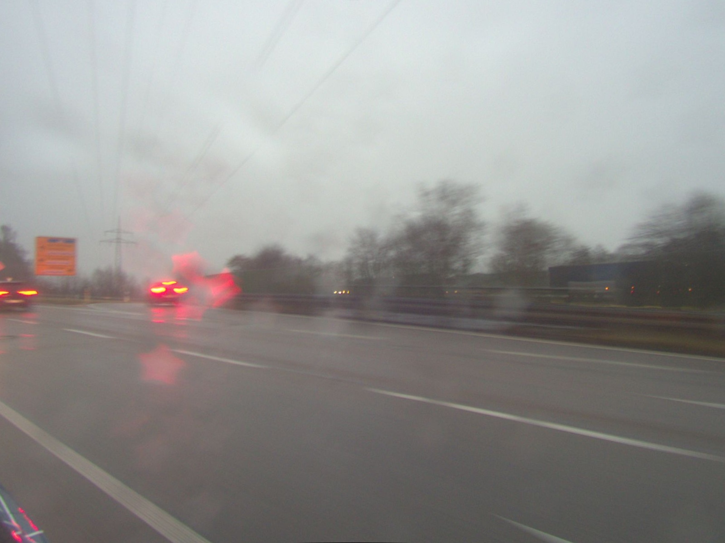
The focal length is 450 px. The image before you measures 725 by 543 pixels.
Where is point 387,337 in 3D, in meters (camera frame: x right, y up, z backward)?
(0.59, -1.54, -10.83)

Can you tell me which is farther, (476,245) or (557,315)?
(476,245)

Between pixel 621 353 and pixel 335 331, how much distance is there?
6.63 m

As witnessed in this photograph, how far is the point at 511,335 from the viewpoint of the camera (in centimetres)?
1079

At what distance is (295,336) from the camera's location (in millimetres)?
11132

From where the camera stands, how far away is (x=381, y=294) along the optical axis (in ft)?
56.3

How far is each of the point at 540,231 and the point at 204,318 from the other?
2537 centimetres

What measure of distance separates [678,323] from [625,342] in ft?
3.32

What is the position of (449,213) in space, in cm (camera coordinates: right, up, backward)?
(610, 396, -3179)

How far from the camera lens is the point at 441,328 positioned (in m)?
12.3

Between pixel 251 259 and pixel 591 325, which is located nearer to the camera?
pixel 591 325

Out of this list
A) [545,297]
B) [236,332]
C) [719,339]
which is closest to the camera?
[719,339]

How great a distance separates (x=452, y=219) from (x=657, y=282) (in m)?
12.7

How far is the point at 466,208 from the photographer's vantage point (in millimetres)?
33521

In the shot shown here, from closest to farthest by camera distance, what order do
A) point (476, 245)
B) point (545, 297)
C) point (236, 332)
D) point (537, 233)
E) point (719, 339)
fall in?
point (719, 339), point (545, 297), point (236, 332), point (537, 233), point (476, 245)

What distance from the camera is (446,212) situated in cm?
3188

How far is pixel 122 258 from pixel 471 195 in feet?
89.5

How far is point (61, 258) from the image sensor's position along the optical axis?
32983 mm

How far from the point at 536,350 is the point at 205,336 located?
806 cm

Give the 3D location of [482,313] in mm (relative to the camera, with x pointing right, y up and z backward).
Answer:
(3596, -1231, -13641)

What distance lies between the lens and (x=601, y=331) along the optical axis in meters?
10.1

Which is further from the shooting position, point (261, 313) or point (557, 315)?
point (261, 313)

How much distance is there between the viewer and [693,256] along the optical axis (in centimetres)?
2385
